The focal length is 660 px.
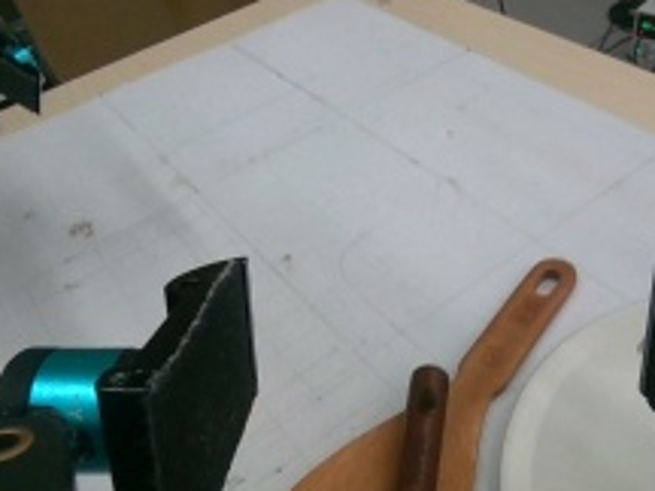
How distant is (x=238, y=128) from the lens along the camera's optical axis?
0.528 meters

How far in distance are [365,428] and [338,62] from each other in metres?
0.369

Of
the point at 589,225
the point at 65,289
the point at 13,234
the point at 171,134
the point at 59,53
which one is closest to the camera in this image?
the point at 589,225

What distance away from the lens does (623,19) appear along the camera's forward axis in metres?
1.899

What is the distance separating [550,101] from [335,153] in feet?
0.529

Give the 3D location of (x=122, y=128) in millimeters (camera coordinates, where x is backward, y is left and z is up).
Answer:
(-565, 167, 96)

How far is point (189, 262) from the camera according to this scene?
42.0 centimetres

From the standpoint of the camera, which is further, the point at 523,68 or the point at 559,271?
the point at 523,68

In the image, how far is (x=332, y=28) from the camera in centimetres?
63.3

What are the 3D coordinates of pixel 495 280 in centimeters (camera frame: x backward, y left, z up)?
(-35.6, -9.3, -1.9)

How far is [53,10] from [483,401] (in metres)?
1.857

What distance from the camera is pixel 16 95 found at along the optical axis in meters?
0.357

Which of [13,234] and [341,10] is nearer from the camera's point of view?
[13,234]

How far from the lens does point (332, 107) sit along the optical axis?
524mm

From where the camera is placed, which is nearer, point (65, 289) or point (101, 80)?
point (65, 289)

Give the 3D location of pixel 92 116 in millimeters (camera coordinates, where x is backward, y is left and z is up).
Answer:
(-590, 200, 110)

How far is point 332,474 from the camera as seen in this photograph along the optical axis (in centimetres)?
28.1

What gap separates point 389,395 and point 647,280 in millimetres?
149

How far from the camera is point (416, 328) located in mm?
342

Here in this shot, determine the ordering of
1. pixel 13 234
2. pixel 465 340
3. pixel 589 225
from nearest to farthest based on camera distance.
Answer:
pixel 465 340 → pixel 589 225 → pixel 13 234

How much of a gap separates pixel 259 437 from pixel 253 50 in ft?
1.378

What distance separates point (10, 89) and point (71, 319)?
0.436 ft

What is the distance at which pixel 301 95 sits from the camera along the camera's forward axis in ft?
1.803
